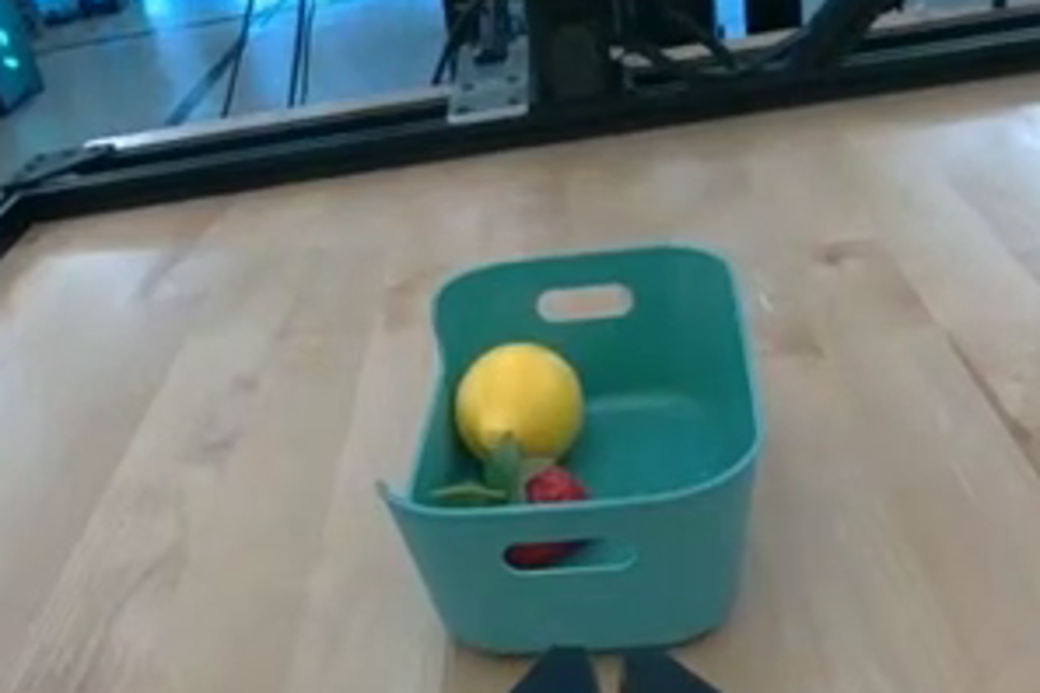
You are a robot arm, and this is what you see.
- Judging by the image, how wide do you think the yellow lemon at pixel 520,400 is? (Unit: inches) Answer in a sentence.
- In reality, the yellow lemon at pixel 520,400 is 1.7 inches wide.
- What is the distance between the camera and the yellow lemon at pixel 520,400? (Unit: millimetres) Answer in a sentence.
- The yellow lemon at pixel 520,400 is at a depth of 375 millimetres.
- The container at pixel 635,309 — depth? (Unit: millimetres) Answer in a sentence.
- Looking through the camera, the container at pixel 635,309 is about 405 millimetres away.
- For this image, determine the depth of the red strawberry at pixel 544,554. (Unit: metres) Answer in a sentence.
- In camera coordinates, the red strawberry at pixel 544,554 has a depth of 0.300 metres.
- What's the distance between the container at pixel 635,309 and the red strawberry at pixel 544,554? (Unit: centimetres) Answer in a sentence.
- Taking depth into account, the container at pixel 635,309 and the red strawberry at pixel 544,554 are 13.9 centimetres apart.
